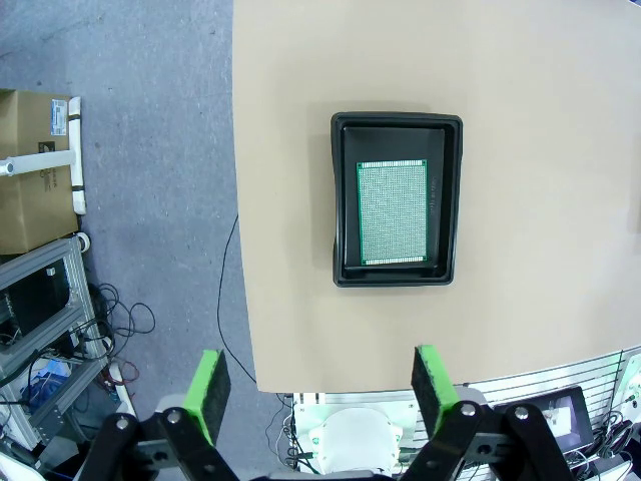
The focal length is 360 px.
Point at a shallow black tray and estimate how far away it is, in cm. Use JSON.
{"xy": [346, 200], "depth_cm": 40.2}
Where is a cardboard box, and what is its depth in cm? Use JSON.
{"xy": [36, 171], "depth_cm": 101.0}
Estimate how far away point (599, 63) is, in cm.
34.4
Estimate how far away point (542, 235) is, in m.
0.41
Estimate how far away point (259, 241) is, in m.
0.42
